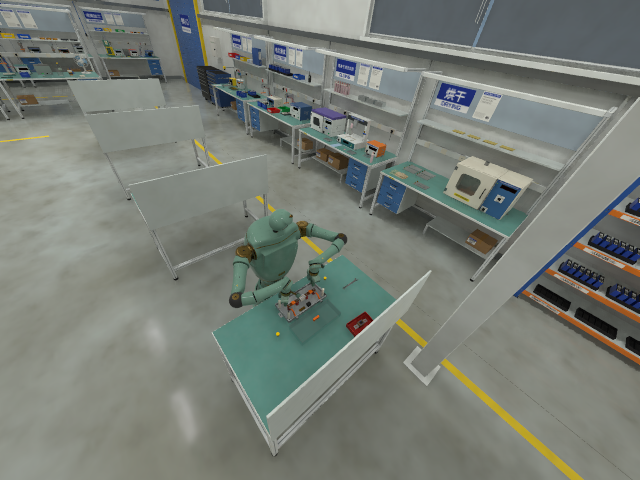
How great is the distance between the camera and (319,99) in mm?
4957

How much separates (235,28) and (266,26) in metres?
1.67

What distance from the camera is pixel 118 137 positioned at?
3249mm

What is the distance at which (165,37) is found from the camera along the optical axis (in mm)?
9371

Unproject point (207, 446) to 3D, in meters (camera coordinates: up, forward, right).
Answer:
(-1.489, 1.738, -0.811)

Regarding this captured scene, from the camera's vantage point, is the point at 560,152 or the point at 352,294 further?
the point at 560,152

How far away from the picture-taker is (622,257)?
2.26m

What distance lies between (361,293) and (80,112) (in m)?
8.85

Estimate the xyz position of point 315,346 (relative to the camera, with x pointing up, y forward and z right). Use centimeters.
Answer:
(-68.2, 154.4, -2.9)

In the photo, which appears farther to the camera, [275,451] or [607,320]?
[607,320]

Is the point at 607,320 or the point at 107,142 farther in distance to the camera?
the point at 107,142

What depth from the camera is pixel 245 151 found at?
18.118 ft

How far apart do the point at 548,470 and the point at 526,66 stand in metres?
3.61

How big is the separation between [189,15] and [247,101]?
4807 mm

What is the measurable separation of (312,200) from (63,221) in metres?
3.54

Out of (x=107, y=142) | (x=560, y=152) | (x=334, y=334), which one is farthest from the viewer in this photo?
(x=107, y=142)

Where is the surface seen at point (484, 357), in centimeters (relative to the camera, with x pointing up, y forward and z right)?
(-118.4, 242.7, 165.7)

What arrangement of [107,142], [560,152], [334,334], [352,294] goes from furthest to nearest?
1. [107,142]
2. [560,152]
3. [352,294]
4. [334,334]

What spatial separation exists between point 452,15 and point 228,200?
3390 mm

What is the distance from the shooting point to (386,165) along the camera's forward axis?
14.304 ft

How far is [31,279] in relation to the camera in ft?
8.51

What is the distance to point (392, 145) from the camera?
13.509ft

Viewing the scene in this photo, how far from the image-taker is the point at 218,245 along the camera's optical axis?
323.4cm
